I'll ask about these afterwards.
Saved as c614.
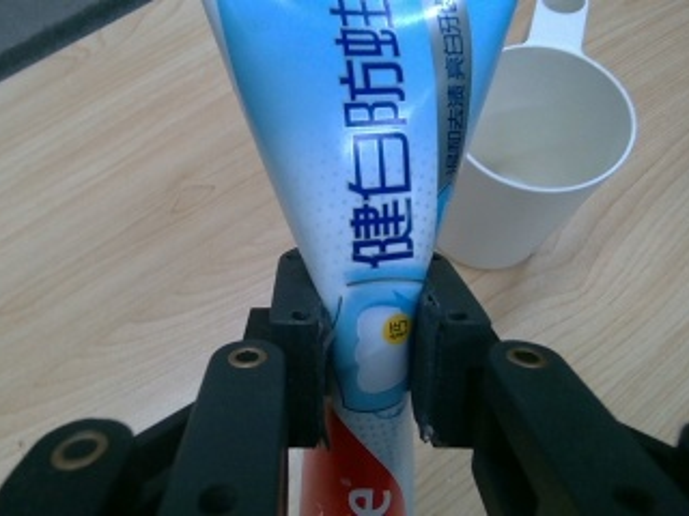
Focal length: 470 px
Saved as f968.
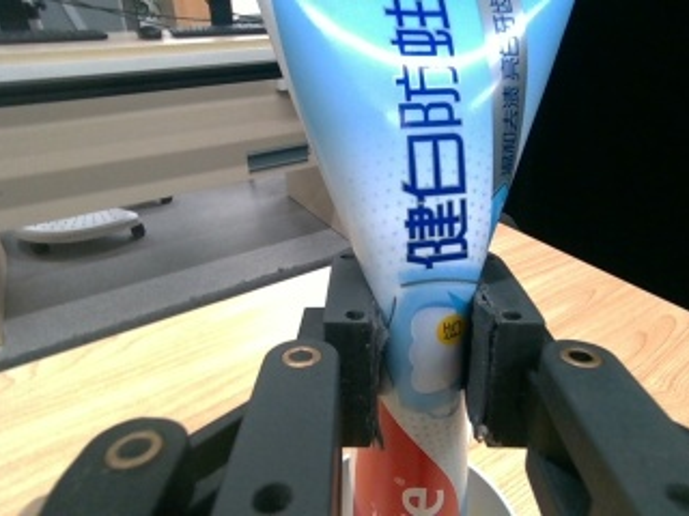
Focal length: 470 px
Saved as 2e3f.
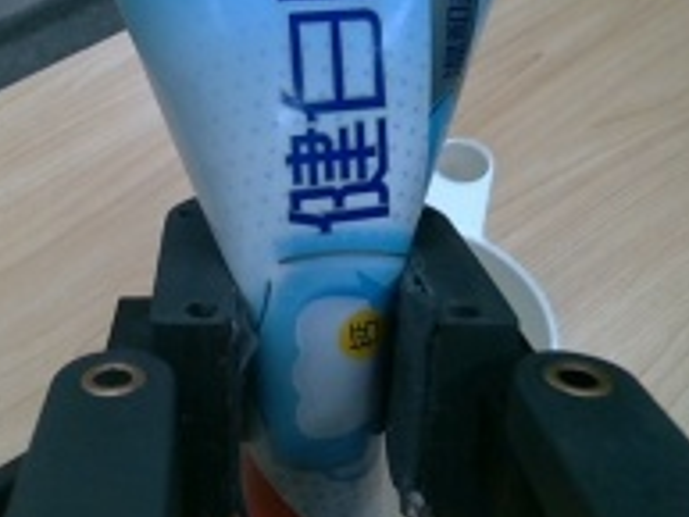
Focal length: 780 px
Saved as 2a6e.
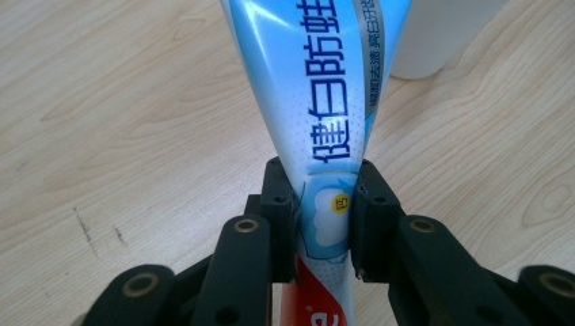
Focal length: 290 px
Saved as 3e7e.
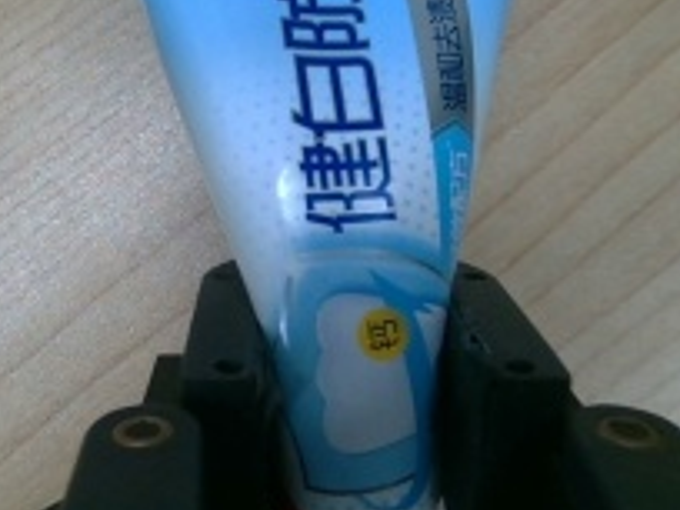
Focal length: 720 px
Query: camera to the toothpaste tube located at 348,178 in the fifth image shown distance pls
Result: The camera sees the toothpaste tube located at 348,178 in the fifth image shown at a depth of 81 mm.
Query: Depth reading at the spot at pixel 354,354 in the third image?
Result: The spot at pixel 354,354 in the third image lies at roughly 92 mm from the camera.
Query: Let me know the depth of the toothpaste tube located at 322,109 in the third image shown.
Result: The distance between the camera and the toothpaste tube located at 322,109 in the third image shown comes out to 81 mm.
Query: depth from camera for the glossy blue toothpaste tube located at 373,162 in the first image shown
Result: In camera coordinates, the glossy blue toothpaste tube located at 373,162 in the first image shown has a depth of 80 mm.
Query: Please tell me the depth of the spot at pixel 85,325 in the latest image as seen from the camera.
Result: The distance between the camera and the spot at pixel 85,325 in the latest image comes out to 119 mm.
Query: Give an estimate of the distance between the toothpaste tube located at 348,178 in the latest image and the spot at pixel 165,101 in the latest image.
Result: The distance separating the toothpaste tube located at 348,178 in the latest image and the spot at pixel 165,101 in the latest image is roughly 50 mm.
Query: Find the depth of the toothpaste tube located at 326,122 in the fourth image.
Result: The toothpaste tube located at 326,122 in the fourth image appears at a camera distance of 81 mm.
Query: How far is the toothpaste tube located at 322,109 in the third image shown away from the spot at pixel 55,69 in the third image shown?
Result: Measured point to point, the toothpaste tube located at 322,109 in the third image shown and the spot at pixel 55,69 in the third image shown are 417 mm apart.
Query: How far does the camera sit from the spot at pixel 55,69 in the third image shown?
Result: The spot at pixel 55,69 in the third image shown is at a depth of 447 mm.
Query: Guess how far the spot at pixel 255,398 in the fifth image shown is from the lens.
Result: Measured from the camera, the spot at pixel 255,398 in the fifth image shown is 75 mm away.
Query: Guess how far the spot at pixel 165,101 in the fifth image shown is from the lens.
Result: The distance between the camera and the spot at pixel 165,101 in the fifth image shown comes out to 118 mm.
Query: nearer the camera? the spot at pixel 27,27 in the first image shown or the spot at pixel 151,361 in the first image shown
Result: Of the spot at pixel 27,27 in the first image shown and the spot at pixel 151,361 in the first image shown, nearest the camera position is the spot at pixel 151,361 in the first image shown.
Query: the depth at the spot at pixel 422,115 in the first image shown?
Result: Relative to the camera, the spot at pixel 422,115 in the first image shown sits at a depth of 80 mm.
